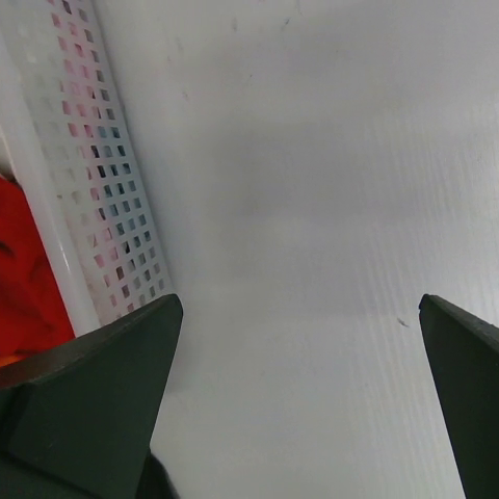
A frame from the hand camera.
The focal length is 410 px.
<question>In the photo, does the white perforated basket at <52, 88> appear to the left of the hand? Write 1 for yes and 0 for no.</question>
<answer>1</answer>
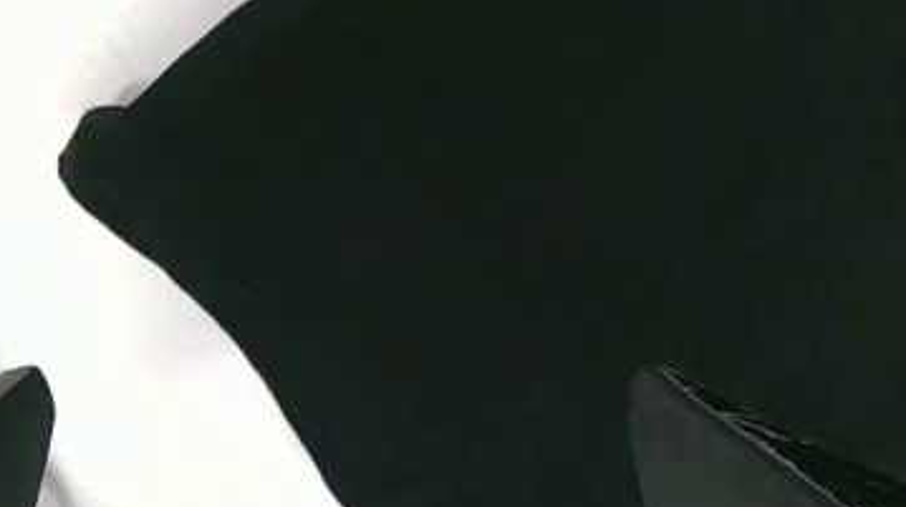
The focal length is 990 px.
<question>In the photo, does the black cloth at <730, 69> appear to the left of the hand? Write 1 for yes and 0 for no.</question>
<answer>0</answer>
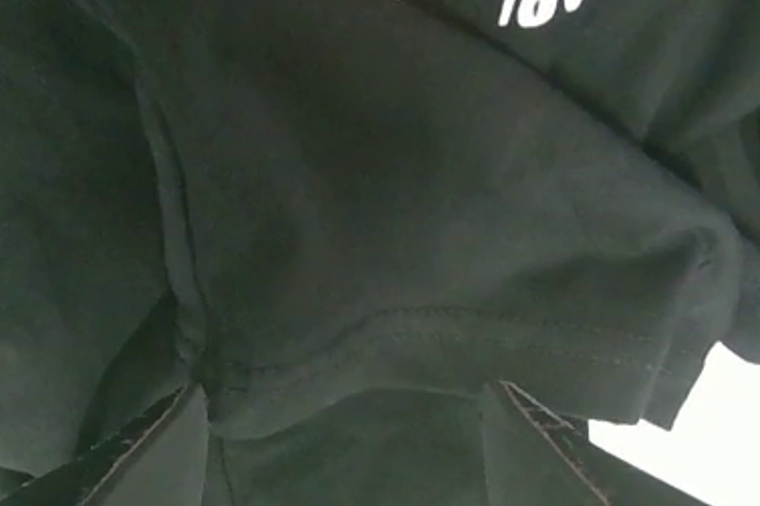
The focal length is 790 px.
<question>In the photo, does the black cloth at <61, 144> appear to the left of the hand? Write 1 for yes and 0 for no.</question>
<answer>1</answer>
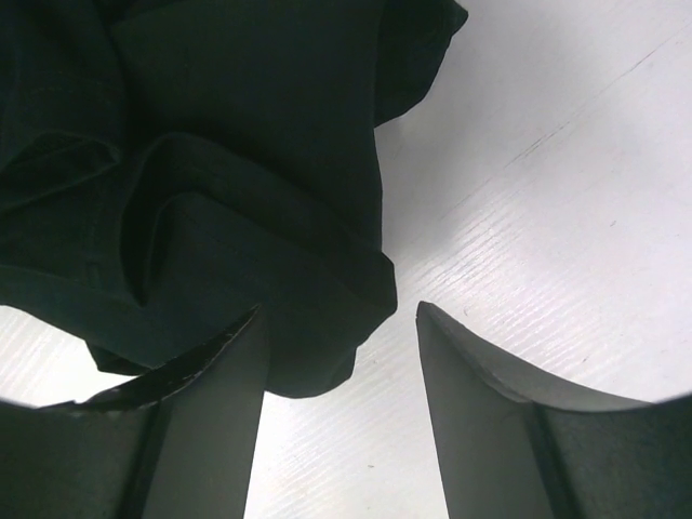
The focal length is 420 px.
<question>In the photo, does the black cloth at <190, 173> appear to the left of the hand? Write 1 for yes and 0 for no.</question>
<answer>1</answer>
